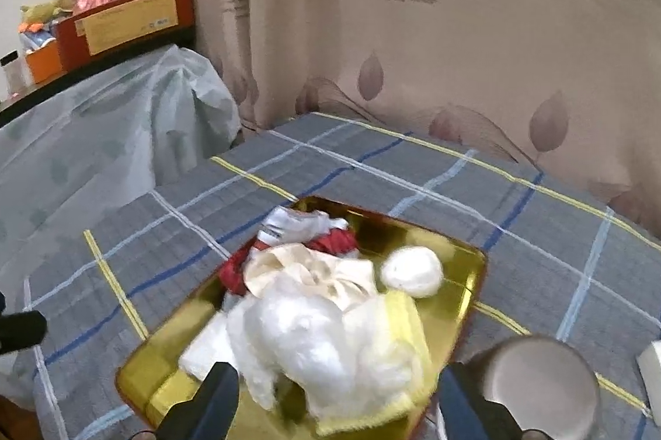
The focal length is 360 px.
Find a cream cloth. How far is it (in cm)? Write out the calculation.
Location: (341, 279)
Opposite edges: (247, 265), (375, 286)
Span in the image = √((375 - 247)² + (286 - 265)²) = 130 px
Real span ≈ 9.0 cm
Depth = focal length × real span / span in the image = 360 × 9.0 / 130 = 24.9 cm
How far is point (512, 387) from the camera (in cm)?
19.1
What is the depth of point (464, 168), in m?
0.44
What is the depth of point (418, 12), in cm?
40.0
